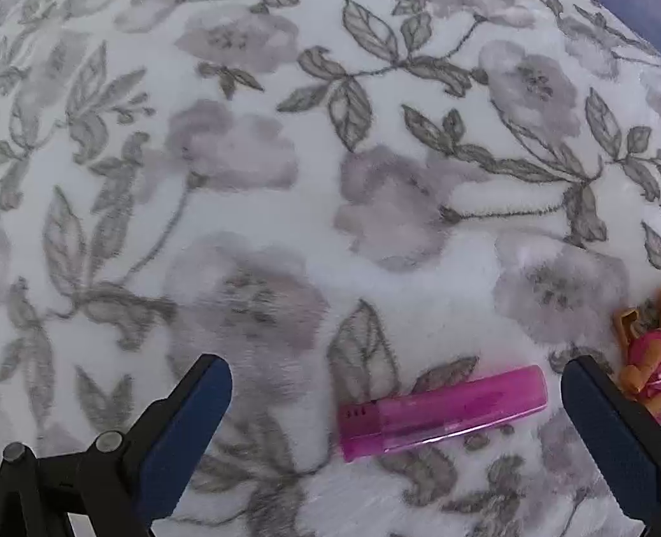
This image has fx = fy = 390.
Of point (x=137, y=306) and point (x=256, y=104), nearest the camera position is point (x=137, y=306).
From where the picture was taken, point (x=322, y=437) is about 135 millimetres away.
From the viewpoint of this photo, point (x=639, y=348) is 127 millimetres away.
Relative to the camera, point (x=386, y=214) sits at a depth of 157 millimetres.
Point (x=291, y=411) lies at roughly 137 millimetres from the camera.
Judging by eye, point (x=161, y=279) is 150 millimetres from the camera.
